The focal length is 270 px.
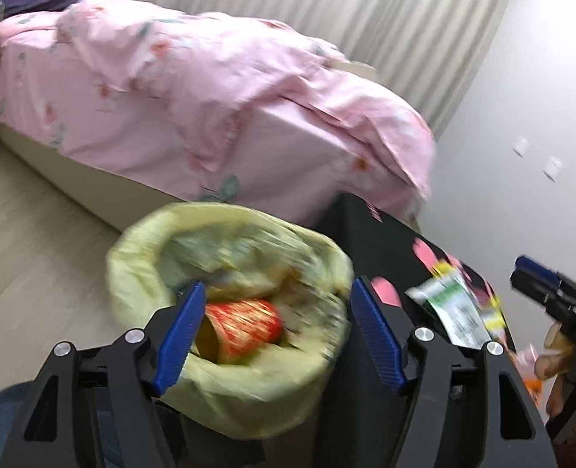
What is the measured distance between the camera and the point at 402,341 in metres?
0.07

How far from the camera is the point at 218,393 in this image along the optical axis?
16.5 cm

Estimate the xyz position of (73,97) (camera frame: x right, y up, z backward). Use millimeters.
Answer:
(-582, 362, -471)

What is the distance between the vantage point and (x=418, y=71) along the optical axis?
5.515ft

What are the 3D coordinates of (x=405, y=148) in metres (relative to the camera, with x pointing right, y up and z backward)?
(0.213, 0.150, -0.428)

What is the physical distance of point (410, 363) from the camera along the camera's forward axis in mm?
68

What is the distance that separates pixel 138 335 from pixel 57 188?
3.545 feet

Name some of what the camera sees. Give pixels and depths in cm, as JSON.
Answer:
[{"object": "yellow bag", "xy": [141, 271], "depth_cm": 19.5}, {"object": "red popcorn cup", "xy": [243, 327], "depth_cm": 24.0}, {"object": "pink duvet", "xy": [193, 85], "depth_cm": 36.0}]

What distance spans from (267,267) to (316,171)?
10.23 inches

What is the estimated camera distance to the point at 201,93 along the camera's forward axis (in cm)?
37.1

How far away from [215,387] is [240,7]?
251.3 centimetres

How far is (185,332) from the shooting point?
8.8cm

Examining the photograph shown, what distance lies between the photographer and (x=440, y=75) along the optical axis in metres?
1.65

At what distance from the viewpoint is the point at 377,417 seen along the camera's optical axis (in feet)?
0.58

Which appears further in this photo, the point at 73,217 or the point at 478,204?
the point at 478,204

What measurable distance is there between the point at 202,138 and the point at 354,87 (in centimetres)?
31.6

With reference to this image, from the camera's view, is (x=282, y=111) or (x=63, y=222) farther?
(x=63, y=222)
